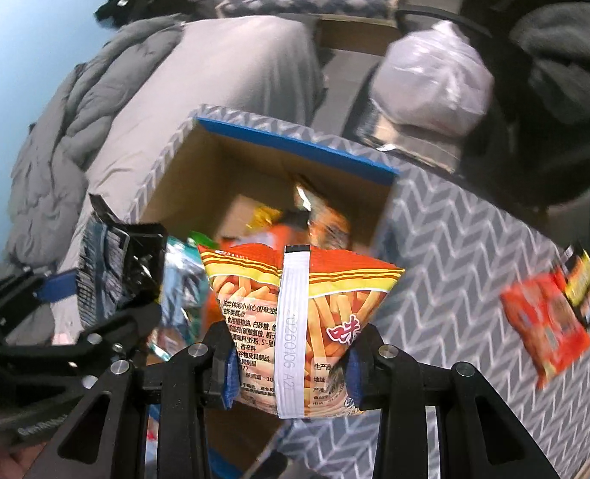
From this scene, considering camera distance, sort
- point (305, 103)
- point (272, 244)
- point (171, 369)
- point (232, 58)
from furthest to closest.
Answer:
point (305, 103) → point (232, 58) → point (272, 244) → point (171, 369)

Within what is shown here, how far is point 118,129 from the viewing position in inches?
36.12

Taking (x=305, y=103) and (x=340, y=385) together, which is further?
(x=305, y=103)

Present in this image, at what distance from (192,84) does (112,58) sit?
585mm

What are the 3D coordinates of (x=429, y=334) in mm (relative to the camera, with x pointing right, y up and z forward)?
(143, -101, 242)

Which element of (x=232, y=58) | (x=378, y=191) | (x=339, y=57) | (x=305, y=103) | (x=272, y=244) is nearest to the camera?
(x=272, y=244)

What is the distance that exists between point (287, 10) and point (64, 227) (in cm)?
154.7

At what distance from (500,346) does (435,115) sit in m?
0.419

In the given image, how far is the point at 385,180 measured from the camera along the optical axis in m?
0.198

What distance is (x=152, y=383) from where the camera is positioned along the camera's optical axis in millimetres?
66

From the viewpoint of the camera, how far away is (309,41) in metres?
0.911

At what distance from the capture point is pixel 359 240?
284 mm

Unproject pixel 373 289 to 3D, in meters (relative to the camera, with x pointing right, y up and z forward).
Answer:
(0.027, -0.018, 0.089)

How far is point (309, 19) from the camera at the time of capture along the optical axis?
39.44 inches

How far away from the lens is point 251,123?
368mm

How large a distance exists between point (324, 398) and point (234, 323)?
43mm

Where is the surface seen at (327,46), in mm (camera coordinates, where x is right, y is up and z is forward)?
(191, 1132, 1241)

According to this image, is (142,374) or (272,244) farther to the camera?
(272,244)

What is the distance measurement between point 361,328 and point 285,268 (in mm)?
34

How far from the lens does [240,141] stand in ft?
0.852

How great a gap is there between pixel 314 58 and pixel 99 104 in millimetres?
1026

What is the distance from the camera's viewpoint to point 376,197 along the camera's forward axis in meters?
0.234

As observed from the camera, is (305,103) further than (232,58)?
Yes
